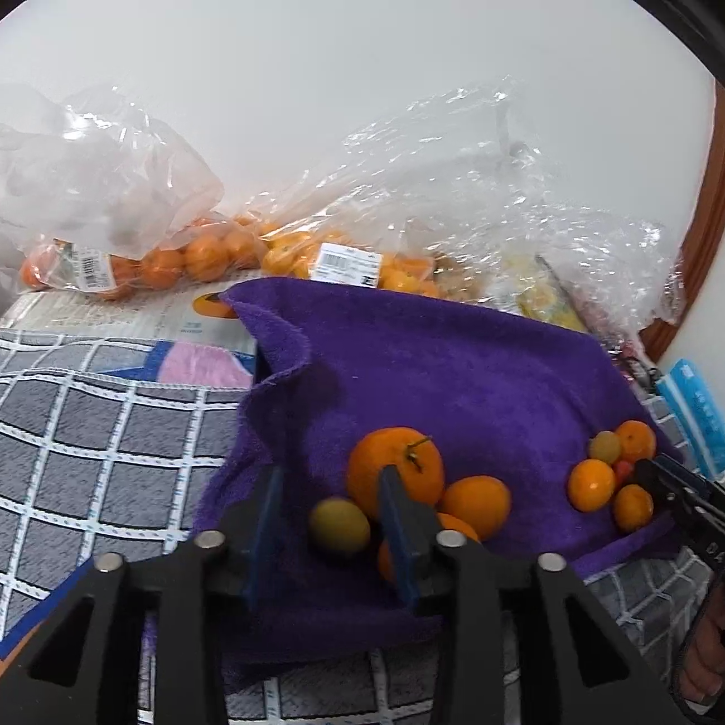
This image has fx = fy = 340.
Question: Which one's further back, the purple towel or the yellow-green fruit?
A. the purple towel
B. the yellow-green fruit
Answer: A. the purple towel

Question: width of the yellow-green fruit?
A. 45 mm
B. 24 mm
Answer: B. 24 mm

